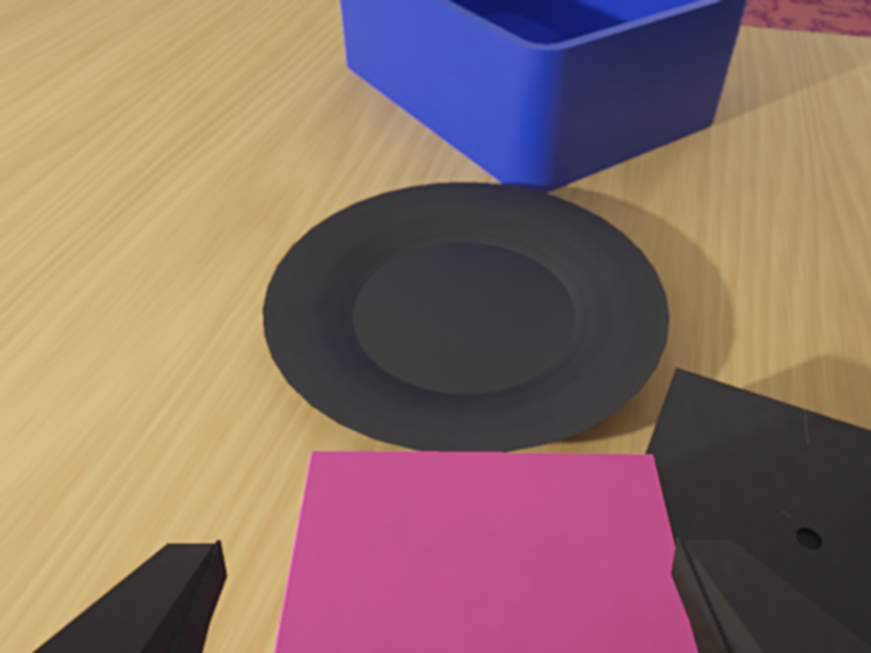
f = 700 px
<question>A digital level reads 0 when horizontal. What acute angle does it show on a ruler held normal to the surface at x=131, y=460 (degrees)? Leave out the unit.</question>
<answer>90</answer>
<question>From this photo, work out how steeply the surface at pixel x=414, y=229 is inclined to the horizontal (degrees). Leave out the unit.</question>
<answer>22</answer>
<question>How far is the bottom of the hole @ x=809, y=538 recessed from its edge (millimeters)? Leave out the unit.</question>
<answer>3</answer>
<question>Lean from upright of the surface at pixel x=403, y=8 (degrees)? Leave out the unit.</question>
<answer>0</answer>
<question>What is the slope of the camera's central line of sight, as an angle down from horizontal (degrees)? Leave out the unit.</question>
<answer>44</answer>
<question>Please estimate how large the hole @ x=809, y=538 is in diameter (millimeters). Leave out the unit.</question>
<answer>8</answer>
